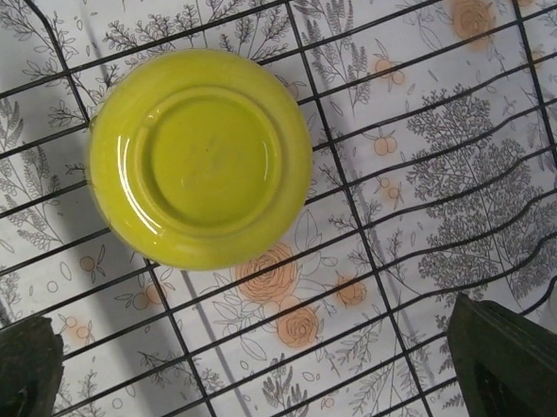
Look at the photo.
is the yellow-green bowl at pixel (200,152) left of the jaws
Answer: yes
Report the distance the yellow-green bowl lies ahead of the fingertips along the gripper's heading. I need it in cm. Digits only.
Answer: 8.1
